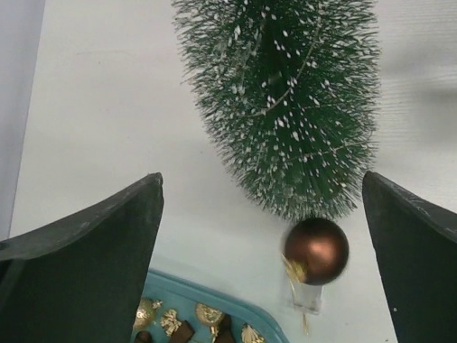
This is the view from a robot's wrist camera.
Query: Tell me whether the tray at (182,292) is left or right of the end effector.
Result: left
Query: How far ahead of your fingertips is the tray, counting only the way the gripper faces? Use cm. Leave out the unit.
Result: 3.3
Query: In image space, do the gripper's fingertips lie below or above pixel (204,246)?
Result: above
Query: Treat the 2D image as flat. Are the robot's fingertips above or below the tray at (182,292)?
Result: above
